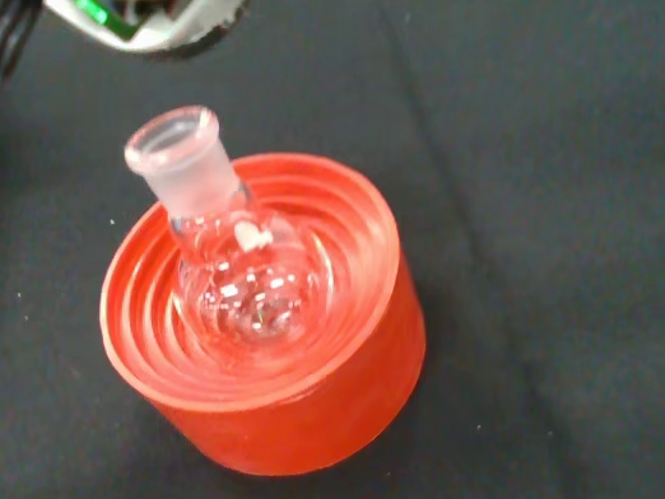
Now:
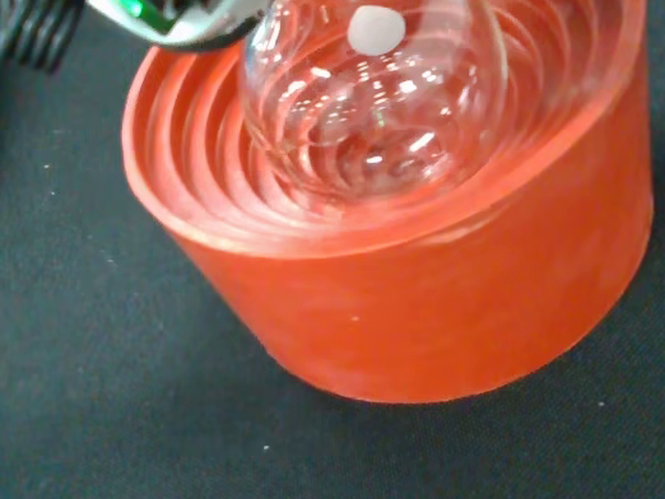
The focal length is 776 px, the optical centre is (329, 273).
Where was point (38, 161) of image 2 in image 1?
[12, 289]
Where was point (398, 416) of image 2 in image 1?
[273, 484]
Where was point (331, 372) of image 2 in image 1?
[232, 460]
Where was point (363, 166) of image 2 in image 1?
[250, 337]
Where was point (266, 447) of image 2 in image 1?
out of view
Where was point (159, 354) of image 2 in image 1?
[117, 444]
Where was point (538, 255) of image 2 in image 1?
[345, 399]
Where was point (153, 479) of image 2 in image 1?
out of view
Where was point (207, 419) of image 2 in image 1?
[152, 489]
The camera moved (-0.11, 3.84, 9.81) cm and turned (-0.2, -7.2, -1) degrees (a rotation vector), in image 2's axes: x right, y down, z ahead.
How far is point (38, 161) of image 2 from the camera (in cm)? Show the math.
Match in image 1: (12, 289)
Lens distortion: small
With the camera's turn undone = (12, 289) rotated by (0.2, 7.2, 1) degrees = (121, 281)
Parallax in y = 281 - 161 = 120 px
Pixels from centre = 281 - 273 = 8 px
Depth = (focal length · move down - pixels from centre · move ahead) / parallax = (776 · 3.84 - 8 · 9.81) / 120 = (2979.84 - 78.48) / 120 = 2901.36 / 120 = 24.2 cm
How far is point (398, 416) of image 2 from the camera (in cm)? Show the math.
Match in image 1: (273, 484)
Lens distortion: small
With the camera's turn undone = (273, 484) rotated by (0.2, 7.2, 1) degrees = (367, 481)
Parallax in y = 481 - 416 = 65 px
Pixels from centre = 481 - 273 = 208 px
Depth = (focal length · move down - pixels from centre · move ahead) / parallax = (776 · 3.84 - 208 · 9.81) / 65 = (2979.84 - 2040.48) / 65 = 939.36 / 65 = 14.5 cm
